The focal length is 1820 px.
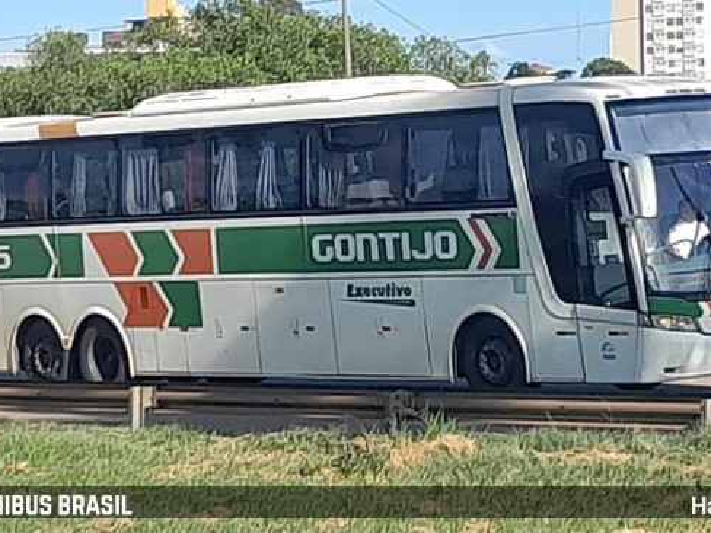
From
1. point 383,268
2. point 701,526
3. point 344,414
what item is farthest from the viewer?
point 383,268

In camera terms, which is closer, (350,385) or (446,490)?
(446,490)

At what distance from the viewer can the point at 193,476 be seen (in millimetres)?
12796

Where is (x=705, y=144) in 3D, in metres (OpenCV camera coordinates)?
(3.48, -1.21, 18.02)

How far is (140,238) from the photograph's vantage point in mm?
21642

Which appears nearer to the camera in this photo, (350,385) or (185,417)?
(185,417)

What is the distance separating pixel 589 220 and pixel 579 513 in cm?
767

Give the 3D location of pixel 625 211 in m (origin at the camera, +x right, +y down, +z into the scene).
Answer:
(2.60, -0.53, 17.45)

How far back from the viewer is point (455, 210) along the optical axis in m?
18.9

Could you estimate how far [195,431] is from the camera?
1574 centimetres

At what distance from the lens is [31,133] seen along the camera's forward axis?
2293 centimetres

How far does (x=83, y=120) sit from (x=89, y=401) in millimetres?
5872

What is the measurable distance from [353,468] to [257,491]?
121 cm

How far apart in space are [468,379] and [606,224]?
8.13 feet

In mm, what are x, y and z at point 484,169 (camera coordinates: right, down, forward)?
(1330, -999, 18720)

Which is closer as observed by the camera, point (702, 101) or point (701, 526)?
point (701, 526)

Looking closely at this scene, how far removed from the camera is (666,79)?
60.7ft

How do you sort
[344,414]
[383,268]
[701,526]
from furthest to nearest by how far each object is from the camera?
[383,268]
[344,414]
[701,526]

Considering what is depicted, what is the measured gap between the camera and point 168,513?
35.9ft

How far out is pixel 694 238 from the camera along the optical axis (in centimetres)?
1763

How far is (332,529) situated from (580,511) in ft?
4.92

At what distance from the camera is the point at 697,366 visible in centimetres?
1751

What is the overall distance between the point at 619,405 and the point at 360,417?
2414mm
